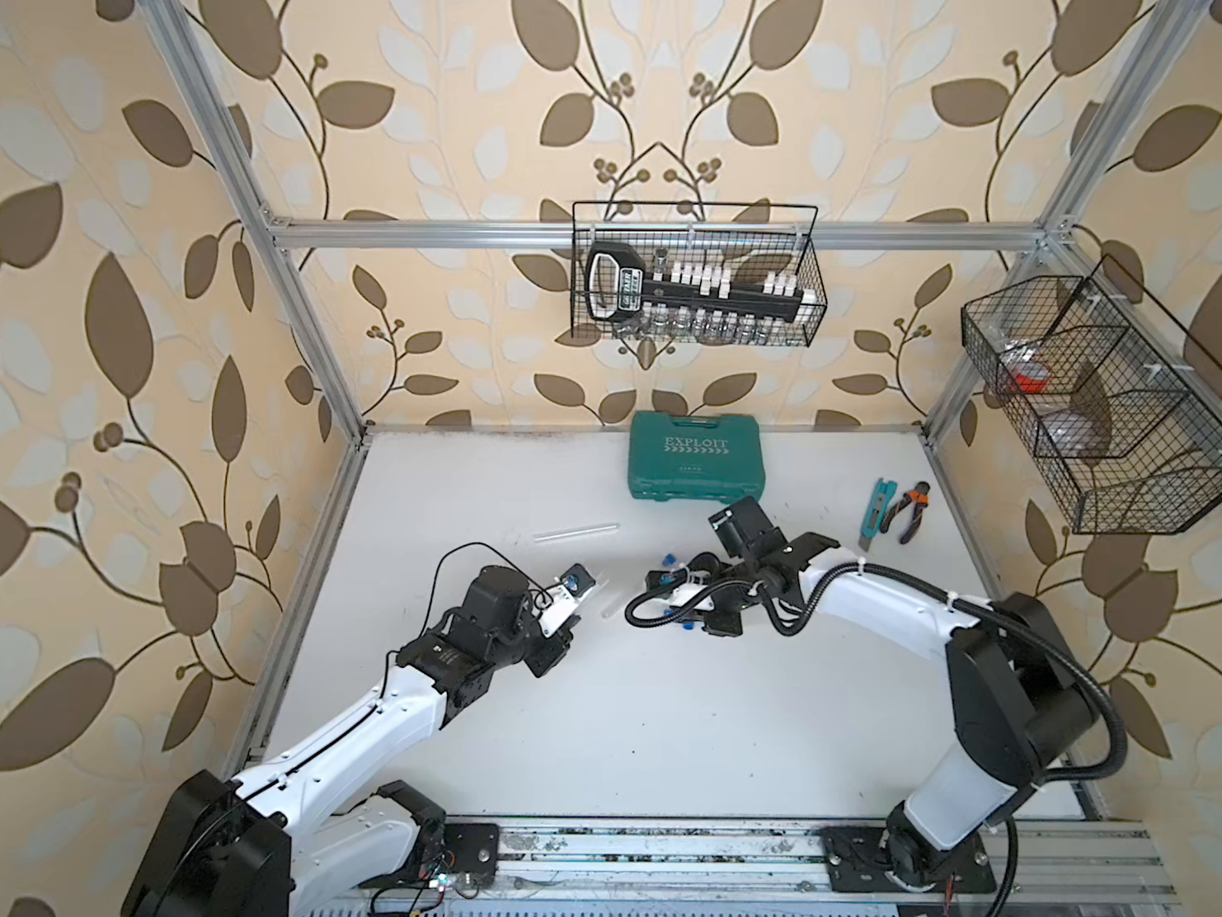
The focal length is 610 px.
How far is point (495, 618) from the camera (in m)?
0.644
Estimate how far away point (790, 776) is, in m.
0.825
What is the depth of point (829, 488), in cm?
113.3
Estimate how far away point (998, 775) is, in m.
0.482
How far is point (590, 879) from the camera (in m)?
0.743
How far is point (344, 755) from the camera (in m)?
0.489
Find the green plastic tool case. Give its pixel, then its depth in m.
(730, 467), 1.110 m
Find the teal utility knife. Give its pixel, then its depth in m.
(884, 491), 1.117 m
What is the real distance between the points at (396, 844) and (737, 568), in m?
0.490
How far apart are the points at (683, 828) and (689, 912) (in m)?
0.091
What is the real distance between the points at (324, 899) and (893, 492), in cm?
103.8
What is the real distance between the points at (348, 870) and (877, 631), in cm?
53.6
